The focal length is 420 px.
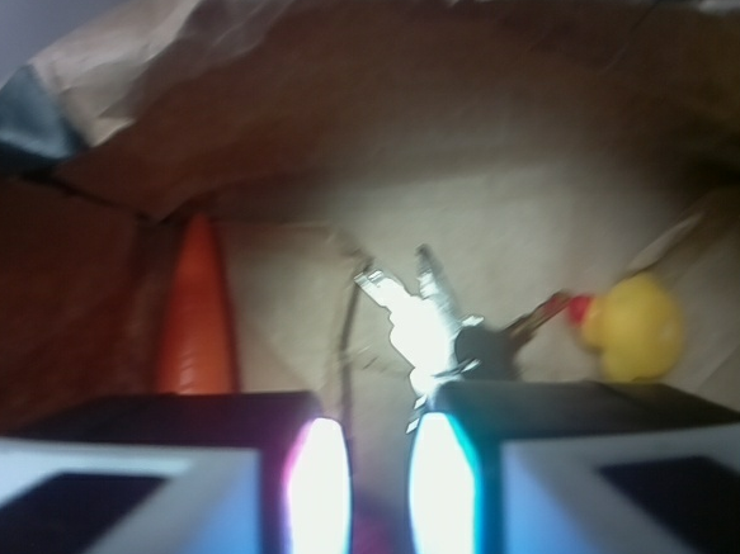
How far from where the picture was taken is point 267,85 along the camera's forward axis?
130 millimetres

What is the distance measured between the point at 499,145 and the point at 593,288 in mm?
63

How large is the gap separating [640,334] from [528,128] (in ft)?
0.263

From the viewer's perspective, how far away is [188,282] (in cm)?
16.7

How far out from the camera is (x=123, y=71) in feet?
0.282

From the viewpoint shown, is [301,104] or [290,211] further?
[290,211]

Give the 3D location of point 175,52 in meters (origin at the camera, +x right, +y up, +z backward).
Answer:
(-0.043, 0.050, -0.088)

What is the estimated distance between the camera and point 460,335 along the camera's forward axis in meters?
0.154

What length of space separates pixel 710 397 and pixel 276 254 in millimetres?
167

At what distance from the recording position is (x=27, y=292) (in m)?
0.124

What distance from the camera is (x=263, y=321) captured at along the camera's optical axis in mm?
173

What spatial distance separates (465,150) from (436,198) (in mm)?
21

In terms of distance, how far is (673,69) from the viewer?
0.308 ft

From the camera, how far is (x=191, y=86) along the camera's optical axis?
0.114 metres

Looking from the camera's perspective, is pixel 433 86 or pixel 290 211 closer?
pixel 433 86

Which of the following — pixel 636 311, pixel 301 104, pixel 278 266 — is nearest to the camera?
pixel 636 311

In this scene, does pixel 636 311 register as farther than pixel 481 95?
No

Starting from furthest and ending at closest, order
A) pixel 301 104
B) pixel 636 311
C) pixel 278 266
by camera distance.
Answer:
pixel 278 266 → pixel 301 104 → pixel 636 311

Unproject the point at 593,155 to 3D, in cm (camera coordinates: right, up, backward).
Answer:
(8.2, 4.4, -15.2)

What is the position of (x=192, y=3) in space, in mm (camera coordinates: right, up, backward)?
(-38, 58, -83)

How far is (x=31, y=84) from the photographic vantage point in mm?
81

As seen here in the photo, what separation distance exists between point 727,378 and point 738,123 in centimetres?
8.6

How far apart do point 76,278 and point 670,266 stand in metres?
0.209
